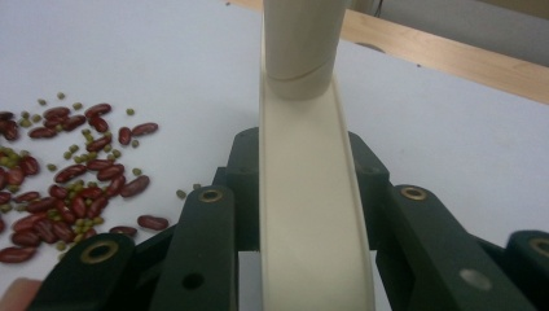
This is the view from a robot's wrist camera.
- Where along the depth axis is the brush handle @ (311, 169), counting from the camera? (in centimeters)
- Roughly 7.8 centimeters.
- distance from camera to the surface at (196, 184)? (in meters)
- Looks like 0.171 meters.
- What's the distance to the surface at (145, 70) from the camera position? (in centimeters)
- Estimated at 23.0 centimeters.
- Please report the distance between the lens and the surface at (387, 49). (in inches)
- That's 11.9 inches.
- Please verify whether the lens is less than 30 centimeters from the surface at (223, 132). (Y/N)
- Y
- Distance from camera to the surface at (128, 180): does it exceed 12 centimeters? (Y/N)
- Y
